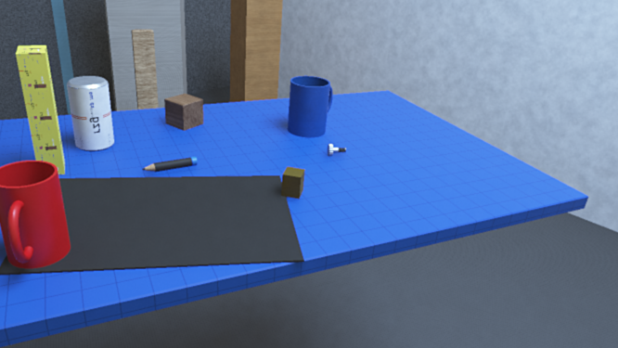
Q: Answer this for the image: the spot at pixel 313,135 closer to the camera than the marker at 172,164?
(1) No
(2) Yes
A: 1
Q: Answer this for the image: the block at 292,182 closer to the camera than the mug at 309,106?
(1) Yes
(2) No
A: 1
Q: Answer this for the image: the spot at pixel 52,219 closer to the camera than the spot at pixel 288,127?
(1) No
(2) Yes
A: 2
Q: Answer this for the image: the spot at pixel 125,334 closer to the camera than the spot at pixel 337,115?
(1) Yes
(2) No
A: 2
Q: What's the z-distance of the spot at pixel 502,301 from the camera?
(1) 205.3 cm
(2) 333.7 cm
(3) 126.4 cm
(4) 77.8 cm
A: 1
